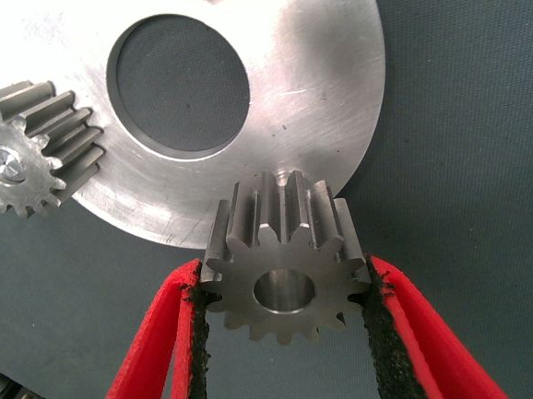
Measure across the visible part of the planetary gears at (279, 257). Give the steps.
Physical span ≈ 4.7 cm
Edges: (256, 178), (302, 335)
Span in the image = √((302 − 256)² + (335 − 178)²) = 164 px
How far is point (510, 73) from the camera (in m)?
0.112
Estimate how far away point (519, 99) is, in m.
0.116
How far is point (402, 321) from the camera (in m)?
0.072
